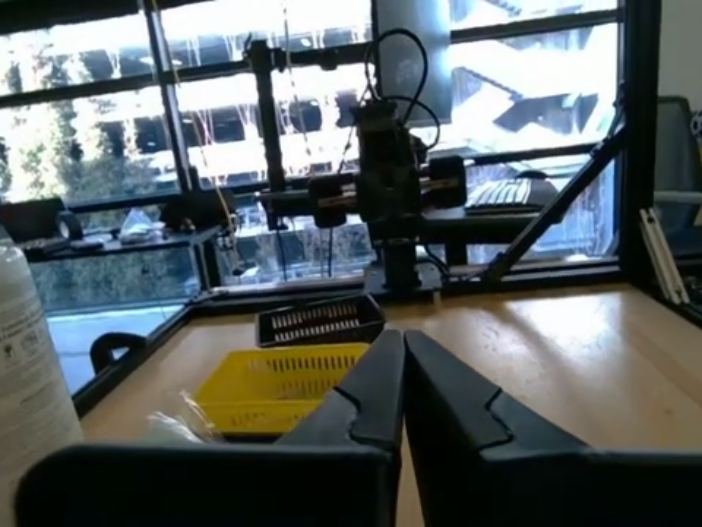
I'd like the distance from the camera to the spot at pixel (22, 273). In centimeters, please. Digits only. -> 32
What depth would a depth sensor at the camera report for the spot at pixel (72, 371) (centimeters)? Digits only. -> 65
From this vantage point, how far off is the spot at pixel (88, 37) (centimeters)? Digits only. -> 273
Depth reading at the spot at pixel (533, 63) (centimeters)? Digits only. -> 249
